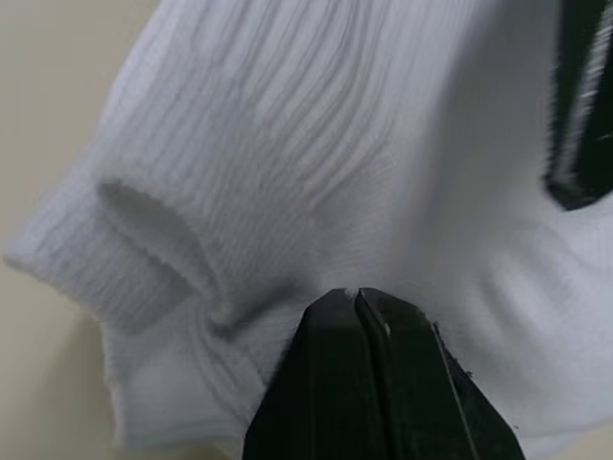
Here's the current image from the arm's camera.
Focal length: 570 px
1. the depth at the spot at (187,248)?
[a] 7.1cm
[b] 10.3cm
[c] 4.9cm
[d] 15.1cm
[a] 7.1cm
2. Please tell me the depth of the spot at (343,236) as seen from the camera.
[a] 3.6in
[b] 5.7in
[a] 3.6in
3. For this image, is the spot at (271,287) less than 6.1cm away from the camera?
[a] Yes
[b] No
[b] No
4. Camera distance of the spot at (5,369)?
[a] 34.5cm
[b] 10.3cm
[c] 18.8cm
[b] 10.3cm
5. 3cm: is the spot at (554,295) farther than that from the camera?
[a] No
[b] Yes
[b] Yes
